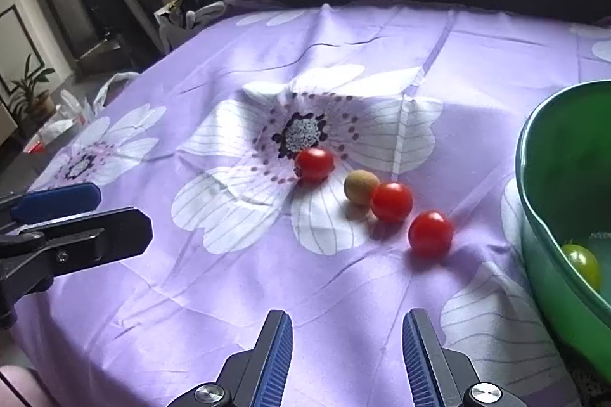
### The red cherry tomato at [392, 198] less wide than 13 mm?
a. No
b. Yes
a

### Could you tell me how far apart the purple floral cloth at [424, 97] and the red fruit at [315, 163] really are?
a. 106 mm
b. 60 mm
a

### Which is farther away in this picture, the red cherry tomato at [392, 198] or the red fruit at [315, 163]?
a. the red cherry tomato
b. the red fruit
b

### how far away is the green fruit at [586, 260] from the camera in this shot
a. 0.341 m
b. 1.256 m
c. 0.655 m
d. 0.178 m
d

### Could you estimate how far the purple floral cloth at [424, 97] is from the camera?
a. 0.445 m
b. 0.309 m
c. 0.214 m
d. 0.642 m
b

